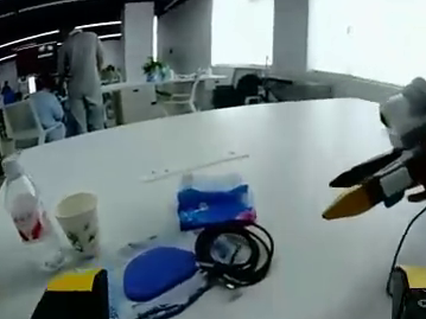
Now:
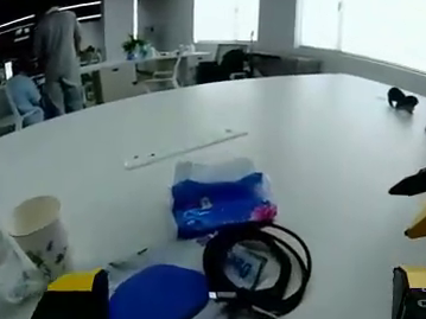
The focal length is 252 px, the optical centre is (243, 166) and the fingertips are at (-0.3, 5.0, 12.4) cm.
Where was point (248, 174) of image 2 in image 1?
[237, 186]
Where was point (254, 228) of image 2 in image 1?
[239, 225]
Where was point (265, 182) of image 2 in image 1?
[250, 192]
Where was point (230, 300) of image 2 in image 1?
[211, 270]
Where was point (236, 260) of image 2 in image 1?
[219, 246]
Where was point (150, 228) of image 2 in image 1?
[159, 221]
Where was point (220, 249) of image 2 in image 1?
[208, 239]
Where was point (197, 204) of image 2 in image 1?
[196, 207]
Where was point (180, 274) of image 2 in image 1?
[178, 253]
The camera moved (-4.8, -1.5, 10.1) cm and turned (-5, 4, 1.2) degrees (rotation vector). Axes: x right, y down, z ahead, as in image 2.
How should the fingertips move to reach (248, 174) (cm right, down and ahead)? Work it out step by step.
Same point in image 1: (237, 186)
Lens distortion: small
Without the rotation = (237, 186) rotated by (5, -4, -1.2) degrees = (220, 164)
Shift in x = 220 − 248 = -28 px
Pixels from centre = 220 − 243 = -23 px
Depth = (focal length × move right − pixels from centre × move ahead) ÷ shift = (252 × (-4.8) − (-23) × 10.1) ÷ (-28) = (-1209.6 − (-232.3)) ÷ (-28) = -977.3 ÷ (-28) = 34.9 cm
Right of the camera = (x − centre x) × depth ÷ focal length = (248 − 243) × 34.9 ÷ 252 = 0.7 cm
Down from the camera = (y − centre y) × depth ÷ focal length = (174 − 166) × 34.9 ÷ 252 = 1.1 cm
From the fingertips = (right, down, depth) − fingertips = (0.7, 1.1, 34.9) − (-0.3, 5.0, 12.4) = (1.0, -3.9, 22.5) cm
Would closing now pinch that exact spot? no
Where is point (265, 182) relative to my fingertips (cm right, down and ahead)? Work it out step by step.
Same point in image 1: (250, 192)
Lens distortion: small
Without the rotation = (250, 192) rotated by (5, -4, -1.2) degrees = (233, 170)
Shift in x = 233 − 265 = -32 px
Pixels from centre = 233 − 243 = -10 px
Depth = (focal length × move right − pixels from centre × move ahead) ÷ shift = (252 × (-4.8) − (-10) × 10.1) ÷ (-32) = (-1209.6 − (-101)) ÷ (-32) = -1108.6 ÷ (-32) = 34.6 cm
Right of the camera = (x − centre x) × depth ÷ focal length = (265 − 243) × 34.6 ÷ 252 = 3.0 cm
Down from the camera = (y − centre y) × depth ÷ focal length = (182 − 166) × 34.6 ÷ 252 = 2.2 cm
From the fingertips = (right, down, depth) − fingertips = (3.0, 2.2, 34.6) − (-0.3, 5.0, 12.4) = (3.3, -2.8, 22.2) cm
Would closing now pinch that exact spot? no
